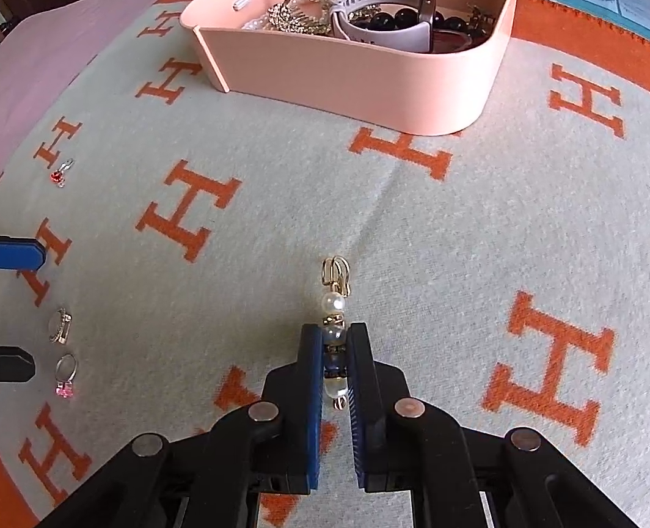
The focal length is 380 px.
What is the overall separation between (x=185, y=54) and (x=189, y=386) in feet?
0.78

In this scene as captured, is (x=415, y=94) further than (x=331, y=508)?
Yes

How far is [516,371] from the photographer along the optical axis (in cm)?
11.6

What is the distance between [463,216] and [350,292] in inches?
2.18

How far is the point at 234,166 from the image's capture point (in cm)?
17.7

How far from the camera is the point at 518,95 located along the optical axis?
0.16 m

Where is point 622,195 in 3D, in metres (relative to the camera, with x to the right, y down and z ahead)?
(0.138, -0.030, 0.131)

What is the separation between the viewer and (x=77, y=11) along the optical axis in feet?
2.54

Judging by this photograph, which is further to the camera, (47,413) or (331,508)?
(47,413)

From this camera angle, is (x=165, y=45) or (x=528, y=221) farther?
(x=165, y=45)

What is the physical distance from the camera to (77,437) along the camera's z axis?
136 millimetres

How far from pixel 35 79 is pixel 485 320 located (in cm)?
102.5

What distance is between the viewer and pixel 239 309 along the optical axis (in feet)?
0.48

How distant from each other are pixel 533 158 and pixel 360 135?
8.3 centimetres

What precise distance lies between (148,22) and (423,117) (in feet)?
1.03

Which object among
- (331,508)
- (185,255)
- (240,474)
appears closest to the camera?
(240,474)

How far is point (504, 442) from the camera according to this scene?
70 millimetres

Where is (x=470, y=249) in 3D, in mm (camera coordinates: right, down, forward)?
(56, -5, 138)

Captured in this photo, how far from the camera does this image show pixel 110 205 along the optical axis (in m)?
0.19

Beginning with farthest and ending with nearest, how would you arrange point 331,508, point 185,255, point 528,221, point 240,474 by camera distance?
1. point 185,255
2. point 528,221
3. point 331,508
4. point 240,474

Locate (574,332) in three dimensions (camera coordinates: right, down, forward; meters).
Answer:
(0.093, 0.027, 0.116)

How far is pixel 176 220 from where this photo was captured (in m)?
0.17

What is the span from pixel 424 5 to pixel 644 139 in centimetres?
13.9
